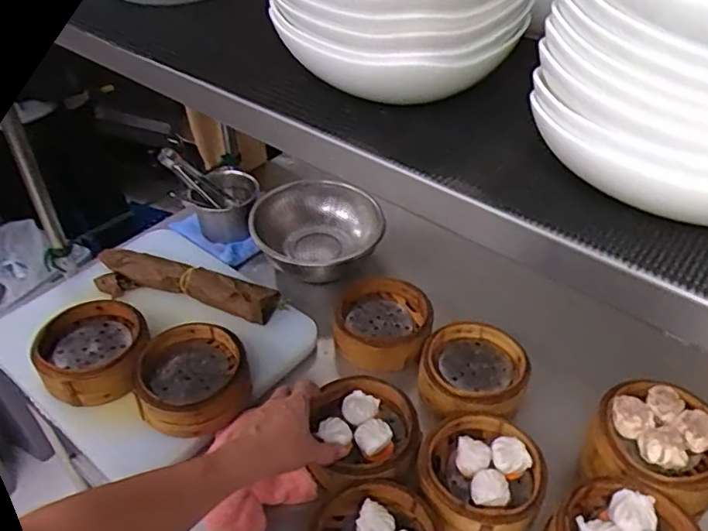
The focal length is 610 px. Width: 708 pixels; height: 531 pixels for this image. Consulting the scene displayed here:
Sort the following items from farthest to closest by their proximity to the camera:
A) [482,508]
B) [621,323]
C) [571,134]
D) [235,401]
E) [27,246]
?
[27,246] → [621,323] → [235,401] → [482,508] → [571,134]

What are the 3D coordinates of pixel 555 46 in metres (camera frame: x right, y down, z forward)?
(0.100, -0.109, 0.303)

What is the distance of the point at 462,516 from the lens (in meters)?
0.675

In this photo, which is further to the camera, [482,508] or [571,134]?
[482,508]

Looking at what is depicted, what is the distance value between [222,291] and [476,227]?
423 millimetres

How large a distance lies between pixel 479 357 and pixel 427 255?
0.746 ft

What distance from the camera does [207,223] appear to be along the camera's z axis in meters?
1.108

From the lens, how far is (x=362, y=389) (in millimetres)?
799

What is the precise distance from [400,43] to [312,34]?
0.072 meters

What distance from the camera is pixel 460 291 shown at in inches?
42.52

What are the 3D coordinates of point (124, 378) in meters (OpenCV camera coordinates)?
(-0.299, 0.148, 0.792)

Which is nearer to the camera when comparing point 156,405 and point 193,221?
point 156,405

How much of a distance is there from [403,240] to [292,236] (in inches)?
7.93

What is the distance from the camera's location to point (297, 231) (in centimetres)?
108.4

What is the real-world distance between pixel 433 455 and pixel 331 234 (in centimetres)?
45.9

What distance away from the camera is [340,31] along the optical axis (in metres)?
0.374

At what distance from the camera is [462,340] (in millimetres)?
893

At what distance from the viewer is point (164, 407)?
74.2cm

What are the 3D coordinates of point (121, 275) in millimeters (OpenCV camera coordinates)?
(-370, 15, 967)

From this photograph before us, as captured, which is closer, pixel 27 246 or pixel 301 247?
pixel 301 247

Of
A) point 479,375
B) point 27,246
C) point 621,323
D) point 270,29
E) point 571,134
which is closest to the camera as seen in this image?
point 571,134

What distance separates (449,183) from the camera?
0.352 m

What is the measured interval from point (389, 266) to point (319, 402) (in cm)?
34.1
